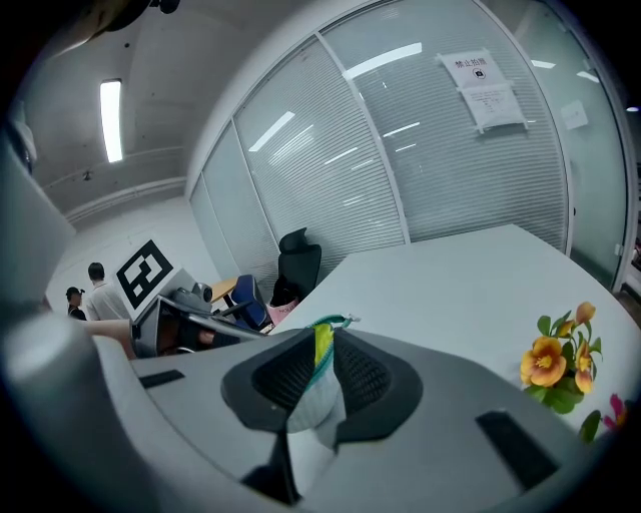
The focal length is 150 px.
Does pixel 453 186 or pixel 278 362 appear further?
pixel 453 186

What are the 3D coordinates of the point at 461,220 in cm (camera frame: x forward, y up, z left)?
(63.9, 18.1, -73.2)

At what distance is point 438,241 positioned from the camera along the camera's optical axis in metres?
0.66

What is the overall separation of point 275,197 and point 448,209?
4.030 ft

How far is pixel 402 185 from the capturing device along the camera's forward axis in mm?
740

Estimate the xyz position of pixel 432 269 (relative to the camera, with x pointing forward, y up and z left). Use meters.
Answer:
(0.485, -0.052, -0.393)

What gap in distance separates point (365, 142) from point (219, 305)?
3297 millimetres

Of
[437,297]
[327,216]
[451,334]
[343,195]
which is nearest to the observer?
[451,334]

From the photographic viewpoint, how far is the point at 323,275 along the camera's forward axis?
1.25 meters

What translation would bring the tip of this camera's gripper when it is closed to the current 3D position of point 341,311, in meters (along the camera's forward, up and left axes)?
(0.370, -0.132, -0.061)

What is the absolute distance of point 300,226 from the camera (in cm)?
118.8

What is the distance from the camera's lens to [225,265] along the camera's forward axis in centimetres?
231.4

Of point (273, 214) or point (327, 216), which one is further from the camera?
point (273, 214)

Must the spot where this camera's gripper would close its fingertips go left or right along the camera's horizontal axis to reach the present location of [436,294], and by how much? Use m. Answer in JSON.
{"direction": "right", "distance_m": 0.325}

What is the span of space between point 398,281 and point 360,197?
57.2 cm

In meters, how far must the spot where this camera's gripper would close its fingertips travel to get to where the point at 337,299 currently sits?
0.47

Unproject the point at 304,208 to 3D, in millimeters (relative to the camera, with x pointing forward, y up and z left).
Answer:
(1102, 343, 145)

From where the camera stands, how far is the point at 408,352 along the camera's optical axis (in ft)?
0.21

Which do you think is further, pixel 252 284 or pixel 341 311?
pixel 252 284

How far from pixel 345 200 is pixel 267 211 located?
763 mm

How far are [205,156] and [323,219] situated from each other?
1971 millimetres

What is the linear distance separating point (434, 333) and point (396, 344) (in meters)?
0.30

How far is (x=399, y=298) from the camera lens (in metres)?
0.42

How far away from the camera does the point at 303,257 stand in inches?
41.91

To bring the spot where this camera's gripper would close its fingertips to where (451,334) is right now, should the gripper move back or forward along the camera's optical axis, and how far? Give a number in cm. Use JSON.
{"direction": "forward", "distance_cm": 13.3}

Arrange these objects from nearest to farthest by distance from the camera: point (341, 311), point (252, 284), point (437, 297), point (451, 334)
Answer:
point (451, 334) < point (437, 297) < point (341, 311) < point (252, 284)

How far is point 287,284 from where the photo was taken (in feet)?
3.60
